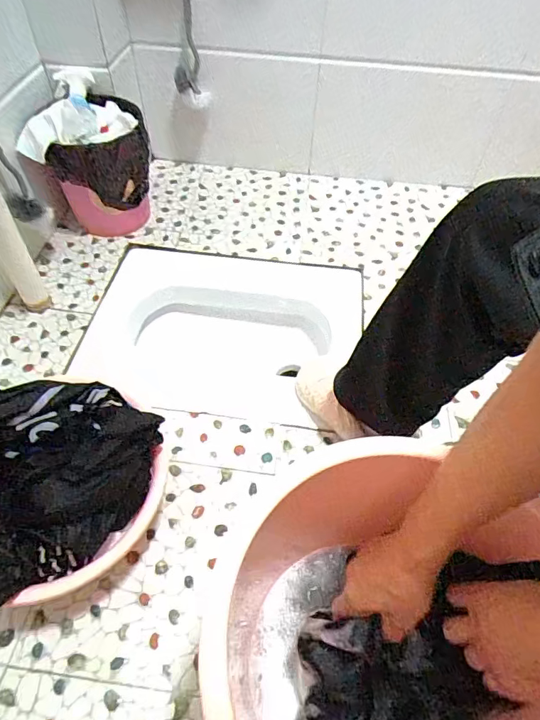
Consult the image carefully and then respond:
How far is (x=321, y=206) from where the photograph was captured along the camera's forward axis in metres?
1.202

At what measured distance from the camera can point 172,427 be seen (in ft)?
2.590

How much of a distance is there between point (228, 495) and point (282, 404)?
39.2cm

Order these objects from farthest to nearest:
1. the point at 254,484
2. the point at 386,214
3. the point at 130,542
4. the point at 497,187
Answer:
the point at 386,214, the point at 254,484, the point at 130,542, the point at 497,187

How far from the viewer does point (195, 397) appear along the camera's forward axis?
1098 millimetres

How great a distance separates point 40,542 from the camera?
0.553 metres

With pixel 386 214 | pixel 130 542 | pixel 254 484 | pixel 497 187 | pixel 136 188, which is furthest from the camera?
pixel 386 214

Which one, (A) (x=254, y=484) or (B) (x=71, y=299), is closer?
(A) (x=254, y=484)

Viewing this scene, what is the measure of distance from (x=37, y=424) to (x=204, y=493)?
0.283 meters

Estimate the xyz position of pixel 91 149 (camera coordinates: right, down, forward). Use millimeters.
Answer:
(-367, -432, 924)

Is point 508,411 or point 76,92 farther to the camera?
point 76,92

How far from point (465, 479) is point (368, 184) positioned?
43.35 inches

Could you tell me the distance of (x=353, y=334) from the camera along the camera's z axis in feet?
3.509

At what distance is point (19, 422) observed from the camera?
0.555 m

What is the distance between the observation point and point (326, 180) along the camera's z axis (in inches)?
49.46

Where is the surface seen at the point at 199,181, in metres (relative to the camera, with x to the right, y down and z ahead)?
(-0.196, -0.495, 1.247)

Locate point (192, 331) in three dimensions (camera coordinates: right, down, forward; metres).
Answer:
(-0.190, -0.069, 1.103)

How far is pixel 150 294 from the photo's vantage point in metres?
1.025

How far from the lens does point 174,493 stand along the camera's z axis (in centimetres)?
72.8

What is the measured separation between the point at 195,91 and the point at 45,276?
1.854 feet

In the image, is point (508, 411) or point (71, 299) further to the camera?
point (71, 299)

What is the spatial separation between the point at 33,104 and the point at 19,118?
0.145 feet

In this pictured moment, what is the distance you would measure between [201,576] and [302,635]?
232 millimetres
